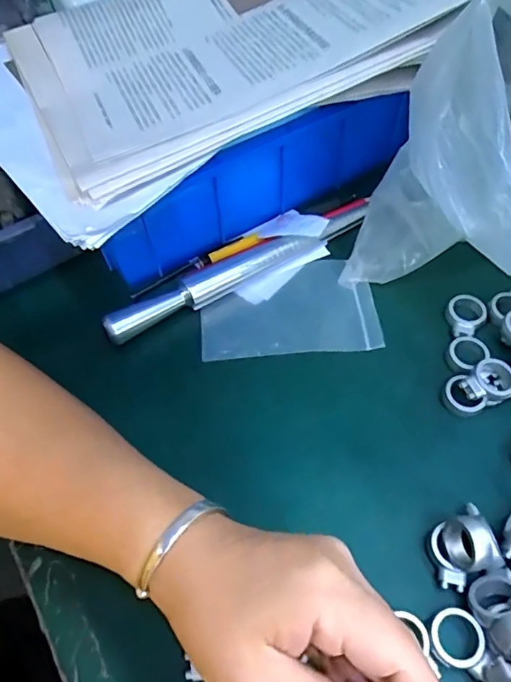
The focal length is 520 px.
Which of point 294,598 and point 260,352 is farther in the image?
point 260,352

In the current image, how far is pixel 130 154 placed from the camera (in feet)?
1.013

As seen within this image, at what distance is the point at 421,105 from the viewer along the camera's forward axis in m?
0.290

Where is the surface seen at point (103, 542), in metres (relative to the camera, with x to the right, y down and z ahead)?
(-0.070, 0.093, 0.240)

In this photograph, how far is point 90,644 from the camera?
26.7 cm

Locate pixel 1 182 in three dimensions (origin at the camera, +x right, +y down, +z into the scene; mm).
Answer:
(-181, -113, 372)

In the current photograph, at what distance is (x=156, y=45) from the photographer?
377mm

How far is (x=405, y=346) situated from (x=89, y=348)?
21.4cm

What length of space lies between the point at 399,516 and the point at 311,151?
256mm

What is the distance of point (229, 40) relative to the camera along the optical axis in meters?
0.362

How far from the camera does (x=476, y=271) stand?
387 mm

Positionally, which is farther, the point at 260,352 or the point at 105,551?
the point at 260,352

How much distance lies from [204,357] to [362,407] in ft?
0.360

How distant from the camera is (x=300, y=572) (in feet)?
0.647

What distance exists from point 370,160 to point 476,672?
1.144 feet

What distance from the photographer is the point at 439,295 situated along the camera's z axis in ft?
1.219

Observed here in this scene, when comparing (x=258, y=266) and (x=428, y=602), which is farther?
(x=258, y=266)

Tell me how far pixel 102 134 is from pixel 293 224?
0.150 meters

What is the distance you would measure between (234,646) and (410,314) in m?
0.247

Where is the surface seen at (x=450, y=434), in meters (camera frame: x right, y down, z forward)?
(0.122, 0.058, 0.327)

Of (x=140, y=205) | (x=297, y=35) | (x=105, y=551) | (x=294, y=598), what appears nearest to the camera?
(x=294, y=598)

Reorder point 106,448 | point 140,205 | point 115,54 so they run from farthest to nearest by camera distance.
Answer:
point 115,54, point 140,205, point 106,448

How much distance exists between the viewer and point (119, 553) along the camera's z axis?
23.6cm
